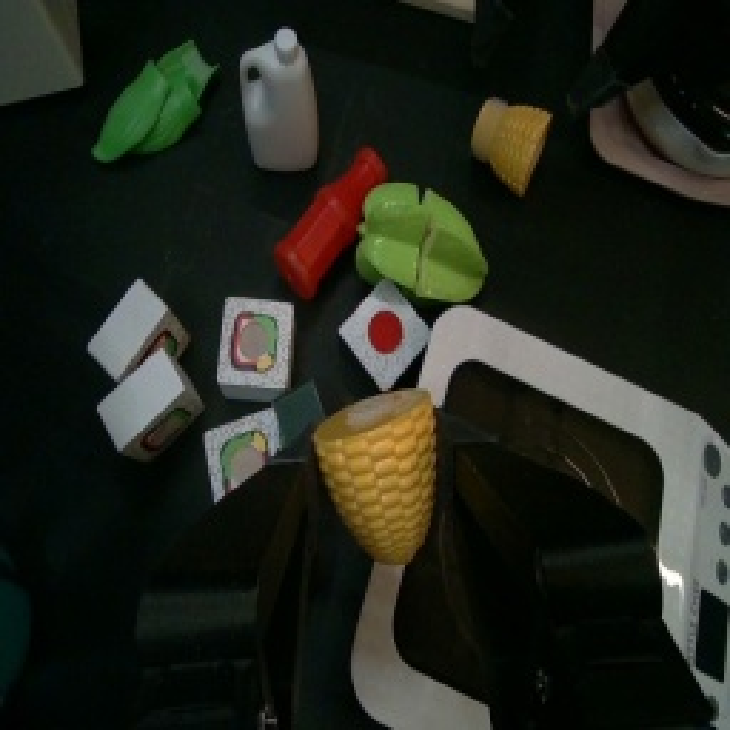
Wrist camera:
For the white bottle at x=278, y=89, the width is 1.6 inches.
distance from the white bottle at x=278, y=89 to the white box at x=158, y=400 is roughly 5.3 inches
